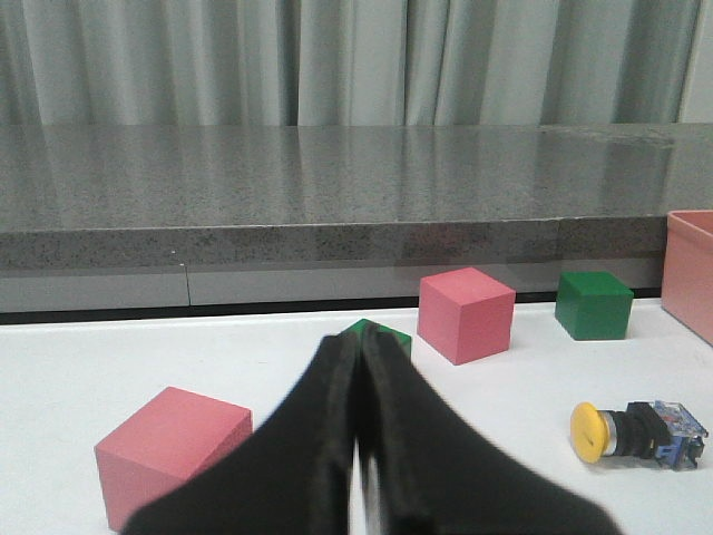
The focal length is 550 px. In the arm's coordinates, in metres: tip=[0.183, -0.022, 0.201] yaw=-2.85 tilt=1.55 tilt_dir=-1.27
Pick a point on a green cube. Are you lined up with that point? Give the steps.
Green cube: at (593, 309)
Spot straight below the gripper: below the picture
Gap right in the picture ≈ 0.214 m
Gap up in the picture ≈ 0.342 m
Picture right, in the arm's axes = (cos(yaw), sin(yaw)) = (cos(-2.85), sin(-2.85)) = (-0.958, -0.287)
Picture up, in the arm's axes = (-sin(yaw), cos(yaw)) = (0.287, -0.958)
Move = gap right * picture right + gap up * picture up = 0.214 * (-0.958, -0.287) + 0.342 * (0.287, -0.958) = (-0.107, -0.389) m
Goal = tip + move = (0.183, -0.022) + (-0.107, -0.389) = (0.076, -0.411) m
Distance to move = sqrt((-0.107)^2 + (-0.389)^2) = 0.403 m
Lined up (within 0.02 m)? 0.403 >= 0.02, so no
